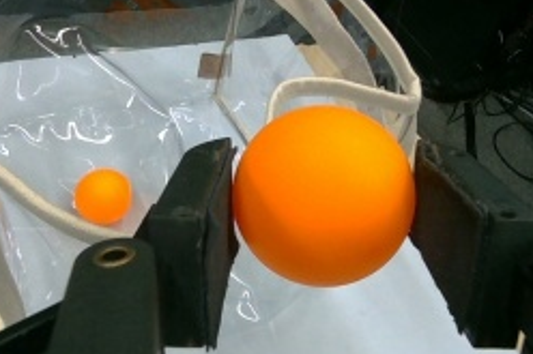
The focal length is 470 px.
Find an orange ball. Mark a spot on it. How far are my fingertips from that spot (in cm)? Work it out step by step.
Where the fingertips would meet: pixel (321, 176), depth ≈ 11.2 cm
Orange ball: pixel (104, 194), depth ≈ 32.8 cm
Forward = object depth - fingertip depth = 32.8 - 11.2 = 21.6 cm
Right of the fingertips ≈ -13.6 cm
Down from the fingertips ≈ 2.5 cm
Straight-line distance = sqrt(forward^2 + right^2 + down^2) = sqrt(21.6^2 + (-13.6)^2 + 2.5^2) = 25.6 cm
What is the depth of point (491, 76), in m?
1.700
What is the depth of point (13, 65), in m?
0.404
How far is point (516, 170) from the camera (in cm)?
155.9
